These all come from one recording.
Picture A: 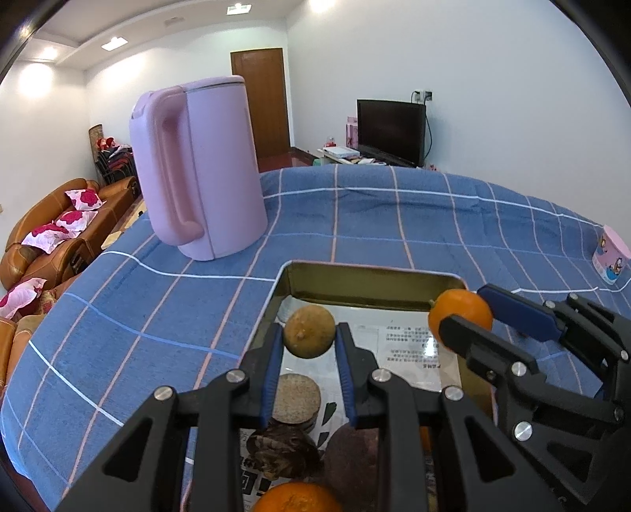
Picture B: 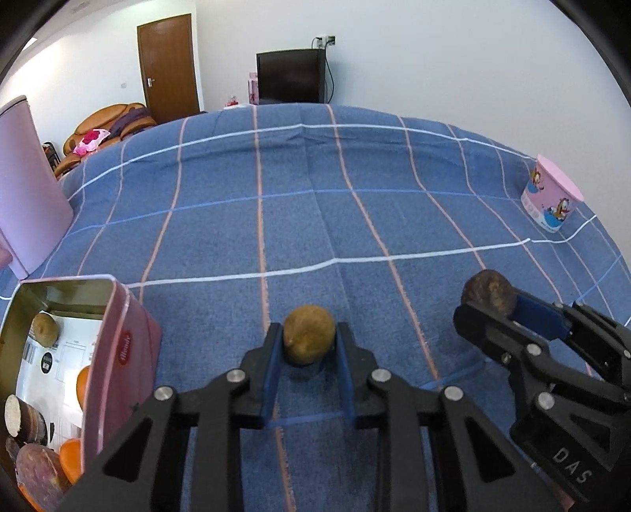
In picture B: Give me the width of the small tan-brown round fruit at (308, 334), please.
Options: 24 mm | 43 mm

24 mm

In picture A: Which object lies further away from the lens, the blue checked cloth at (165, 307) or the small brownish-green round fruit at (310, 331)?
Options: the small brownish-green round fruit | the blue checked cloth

the blue checked cloth

